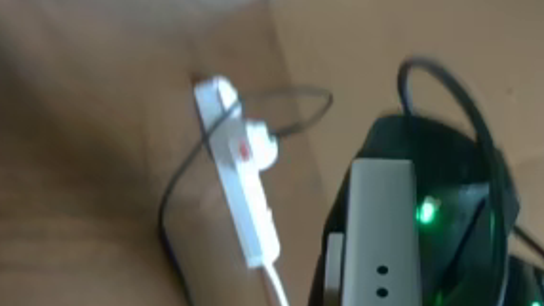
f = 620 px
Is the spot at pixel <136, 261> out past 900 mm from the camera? Nope
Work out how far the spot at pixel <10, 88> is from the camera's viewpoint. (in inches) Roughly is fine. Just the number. 17
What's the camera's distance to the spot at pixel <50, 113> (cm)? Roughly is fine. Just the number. 46
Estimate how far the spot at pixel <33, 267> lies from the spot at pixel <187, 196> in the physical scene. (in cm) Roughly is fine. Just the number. 23
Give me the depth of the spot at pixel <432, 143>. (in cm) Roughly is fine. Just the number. 27
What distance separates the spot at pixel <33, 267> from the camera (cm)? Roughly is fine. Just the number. 40
